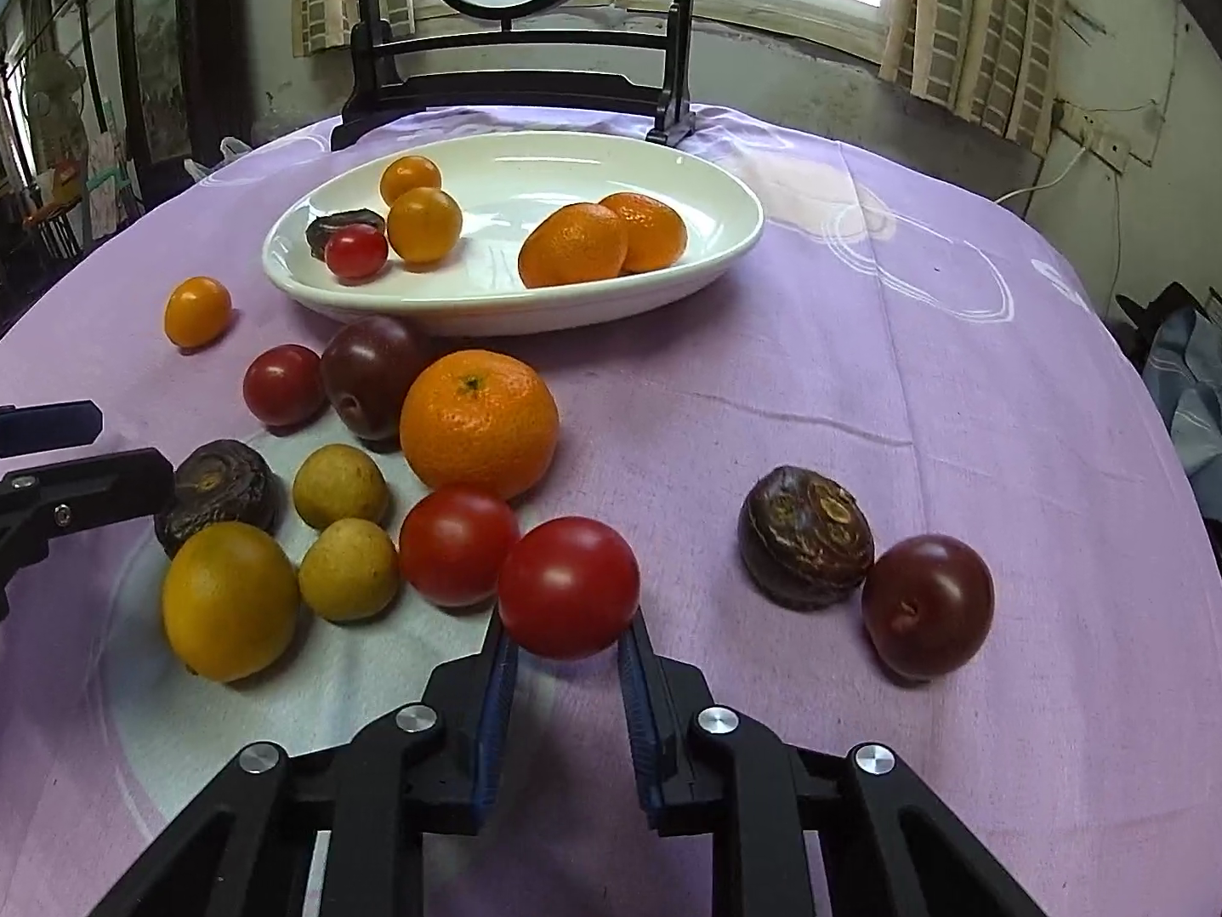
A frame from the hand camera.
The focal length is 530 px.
Question: How wide must the gripper open to fit around the tomato at (572,578)? Write numbers in words.
Answer: Three centimetres

Question: How much distance separates the camera from the yellow fruit at (227,601)? Write numbers in words.
Answer: Ten centimetres

